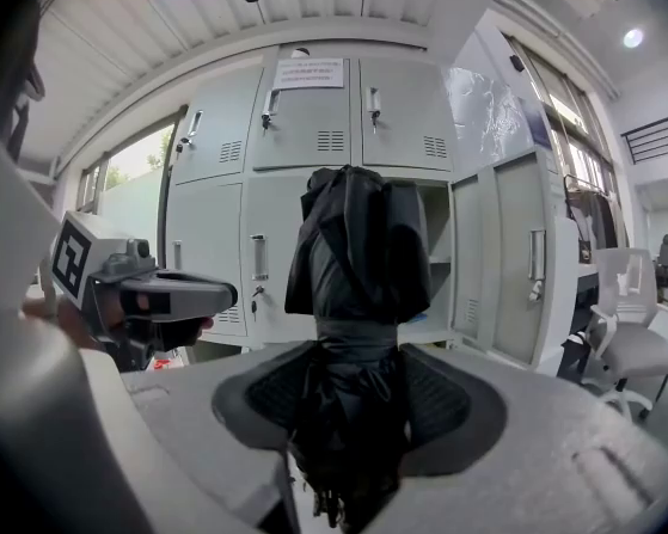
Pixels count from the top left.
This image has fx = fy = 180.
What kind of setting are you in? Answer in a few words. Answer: An indoor room with lockers
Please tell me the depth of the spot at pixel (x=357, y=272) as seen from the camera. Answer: 9.5 centimeters
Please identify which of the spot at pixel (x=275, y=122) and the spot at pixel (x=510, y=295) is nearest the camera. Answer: the spot at pixel (x=510, y=295)
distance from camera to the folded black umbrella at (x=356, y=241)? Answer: 9.3 centimeters
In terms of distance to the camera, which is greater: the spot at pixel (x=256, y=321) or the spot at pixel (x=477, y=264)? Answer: the spot at pixel (x=256, y=321)
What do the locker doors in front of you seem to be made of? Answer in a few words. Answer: Painted metal
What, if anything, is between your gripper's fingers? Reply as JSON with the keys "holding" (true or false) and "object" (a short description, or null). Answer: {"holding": true, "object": "folded black umbrella"}
